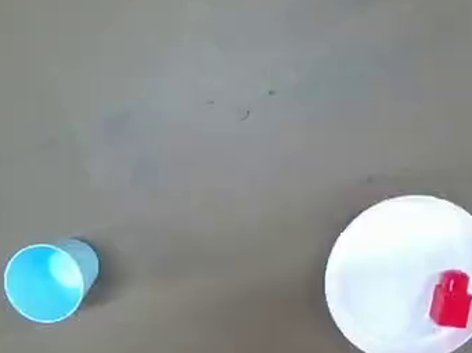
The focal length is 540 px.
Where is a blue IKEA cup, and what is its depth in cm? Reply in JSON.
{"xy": [50, 277], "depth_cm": 57.2}
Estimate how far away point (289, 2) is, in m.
0.534
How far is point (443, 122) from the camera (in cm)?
55.6
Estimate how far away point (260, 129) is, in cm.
55.7
